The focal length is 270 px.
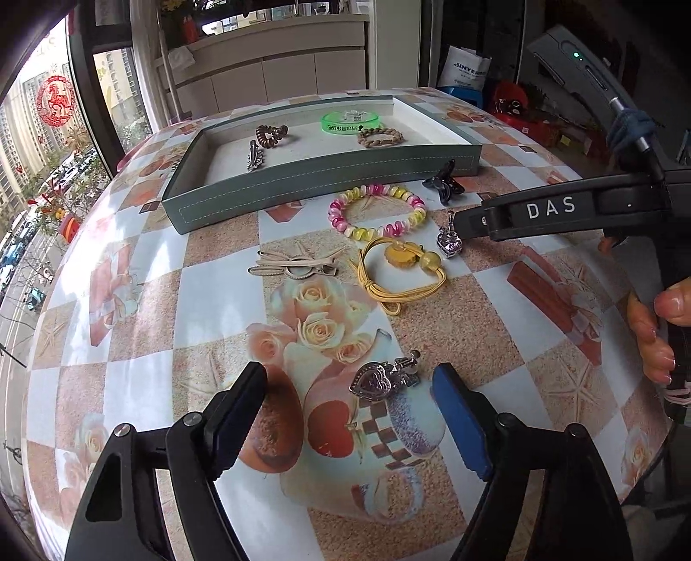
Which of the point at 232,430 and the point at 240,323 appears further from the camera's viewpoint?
the point at 240,323

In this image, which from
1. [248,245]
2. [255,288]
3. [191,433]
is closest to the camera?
[191,433]

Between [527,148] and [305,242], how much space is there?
1.214 feet

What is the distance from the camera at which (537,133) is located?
51.75 inches

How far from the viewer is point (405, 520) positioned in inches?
3.21

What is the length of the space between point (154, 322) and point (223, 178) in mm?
170

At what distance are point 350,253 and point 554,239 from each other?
7.06 inches

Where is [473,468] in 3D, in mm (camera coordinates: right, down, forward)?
(39, 54, 63)

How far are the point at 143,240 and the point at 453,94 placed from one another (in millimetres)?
1797

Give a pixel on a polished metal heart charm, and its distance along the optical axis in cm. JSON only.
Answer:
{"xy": [375, 380], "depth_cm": 11.7}

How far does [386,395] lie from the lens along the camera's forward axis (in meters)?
0.11

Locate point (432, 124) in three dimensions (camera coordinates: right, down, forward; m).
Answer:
(0.102, -0.208, 0.264)

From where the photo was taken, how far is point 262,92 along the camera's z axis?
1.11 m

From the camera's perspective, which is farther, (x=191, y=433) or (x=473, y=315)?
(x=473, y=315)

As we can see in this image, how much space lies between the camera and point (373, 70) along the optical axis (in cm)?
108.7

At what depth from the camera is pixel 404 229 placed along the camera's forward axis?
176mm

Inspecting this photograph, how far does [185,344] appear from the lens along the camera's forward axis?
0.440 feet

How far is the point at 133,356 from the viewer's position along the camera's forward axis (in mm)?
127
